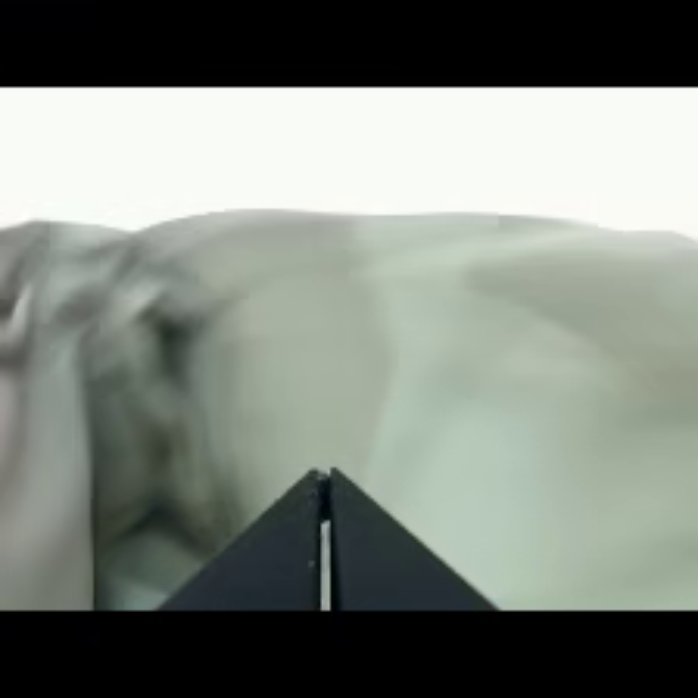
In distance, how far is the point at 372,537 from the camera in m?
0.127

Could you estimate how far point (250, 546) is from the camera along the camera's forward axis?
12.3 cm

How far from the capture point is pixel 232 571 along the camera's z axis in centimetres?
11.4

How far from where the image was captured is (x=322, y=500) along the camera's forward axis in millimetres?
149

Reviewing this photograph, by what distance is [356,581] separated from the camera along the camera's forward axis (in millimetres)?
115

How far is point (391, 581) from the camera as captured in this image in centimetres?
11.1

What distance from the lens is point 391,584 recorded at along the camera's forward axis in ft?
0.360

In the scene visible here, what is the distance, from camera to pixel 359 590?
11.2 cm

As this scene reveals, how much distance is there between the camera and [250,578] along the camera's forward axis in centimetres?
11.1
